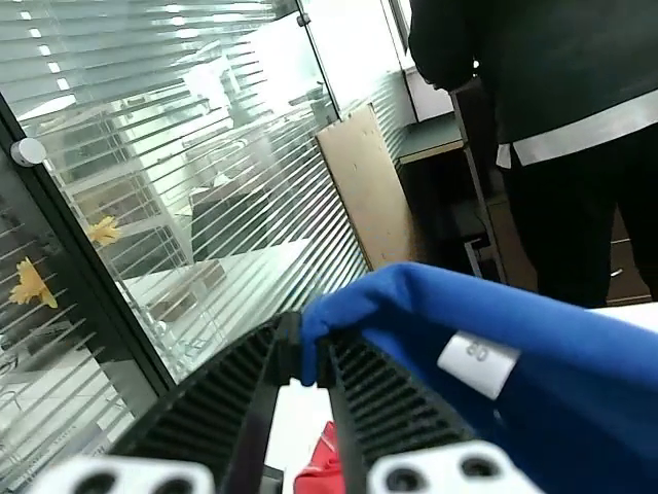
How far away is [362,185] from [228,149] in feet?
1.773

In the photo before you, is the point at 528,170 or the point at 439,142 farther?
the point at 439,142

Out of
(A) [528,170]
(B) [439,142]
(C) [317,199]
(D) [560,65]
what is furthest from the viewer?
(B) [439,142]

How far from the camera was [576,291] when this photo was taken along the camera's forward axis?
105.4cm

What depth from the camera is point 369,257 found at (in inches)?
57.82

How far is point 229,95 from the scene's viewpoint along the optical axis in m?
1.074

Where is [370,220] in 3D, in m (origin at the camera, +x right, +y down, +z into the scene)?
(0.134, -0.083, 1.473)

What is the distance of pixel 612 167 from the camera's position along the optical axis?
0.832m

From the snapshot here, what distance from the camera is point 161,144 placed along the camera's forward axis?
2.836 ft

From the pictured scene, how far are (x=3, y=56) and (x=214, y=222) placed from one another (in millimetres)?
424

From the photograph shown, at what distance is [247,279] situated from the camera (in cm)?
97.5

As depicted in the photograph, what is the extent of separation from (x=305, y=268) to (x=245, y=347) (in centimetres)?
106.6

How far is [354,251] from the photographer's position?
1420 mm

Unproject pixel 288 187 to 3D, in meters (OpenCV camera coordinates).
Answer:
(-0.104, -0.152, 1.195)

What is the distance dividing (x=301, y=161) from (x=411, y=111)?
1076 mm

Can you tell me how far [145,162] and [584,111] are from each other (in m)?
0.752

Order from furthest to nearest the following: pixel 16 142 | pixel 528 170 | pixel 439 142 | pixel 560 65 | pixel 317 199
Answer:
pixel 439 142 → pixel 317 199 → pixel 528 170 → pixel 560 65 → pixel 16 142

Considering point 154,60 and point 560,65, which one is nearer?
point 560,65

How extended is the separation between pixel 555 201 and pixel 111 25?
885 millimetres

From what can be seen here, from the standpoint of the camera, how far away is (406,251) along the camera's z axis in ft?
5.157

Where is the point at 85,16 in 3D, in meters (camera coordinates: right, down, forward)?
(-0.411, -0.388, 0.787)

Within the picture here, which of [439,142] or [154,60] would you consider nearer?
[154,60]

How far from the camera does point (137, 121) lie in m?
0.823
